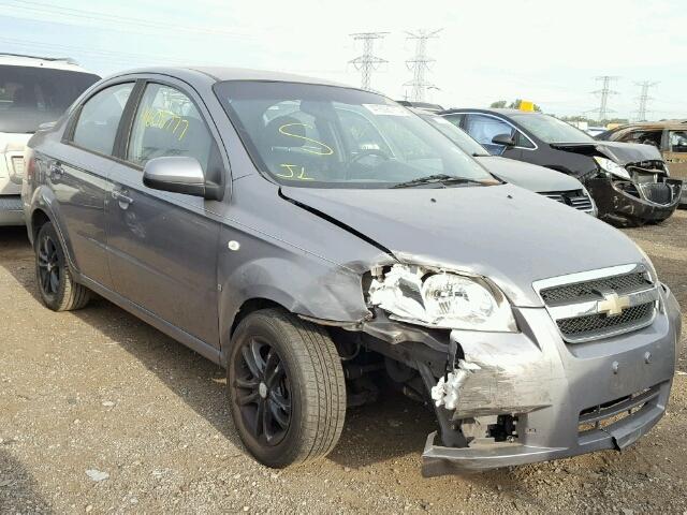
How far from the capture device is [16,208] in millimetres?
6543

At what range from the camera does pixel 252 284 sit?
114 inches

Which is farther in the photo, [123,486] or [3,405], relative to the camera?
[3,405]

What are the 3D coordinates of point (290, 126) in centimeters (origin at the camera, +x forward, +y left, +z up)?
(349, 27, 67)

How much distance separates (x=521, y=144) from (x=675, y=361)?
675 cm

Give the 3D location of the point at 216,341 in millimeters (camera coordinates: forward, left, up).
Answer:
(3270, 609, -404)

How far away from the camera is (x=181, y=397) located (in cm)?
367

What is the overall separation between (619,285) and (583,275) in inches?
9.6

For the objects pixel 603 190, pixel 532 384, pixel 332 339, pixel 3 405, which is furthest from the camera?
pixel 603 190

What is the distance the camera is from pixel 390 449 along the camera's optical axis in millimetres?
3215

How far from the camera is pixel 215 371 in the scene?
4027 millimetres

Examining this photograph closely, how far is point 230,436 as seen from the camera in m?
3.26

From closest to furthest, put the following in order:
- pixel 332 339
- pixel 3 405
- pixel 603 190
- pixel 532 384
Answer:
pixel 532 384 < pixel 332 339 < pixel 3 405 < pixel 603 190

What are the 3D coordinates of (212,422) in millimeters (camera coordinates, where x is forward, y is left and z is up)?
(3400, 655, -821)

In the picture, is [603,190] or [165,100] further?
[603,190]

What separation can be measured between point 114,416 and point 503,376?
2064mm

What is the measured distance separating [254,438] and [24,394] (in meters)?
1.48

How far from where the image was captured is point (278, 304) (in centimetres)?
287

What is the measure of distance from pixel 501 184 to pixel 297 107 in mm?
1185

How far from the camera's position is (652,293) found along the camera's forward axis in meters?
2.88

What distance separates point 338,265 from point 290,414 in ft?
2.20

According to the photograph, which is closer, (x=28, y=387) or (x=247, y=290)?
(x=247, y=290)

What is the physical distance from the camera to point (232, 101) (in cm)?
344
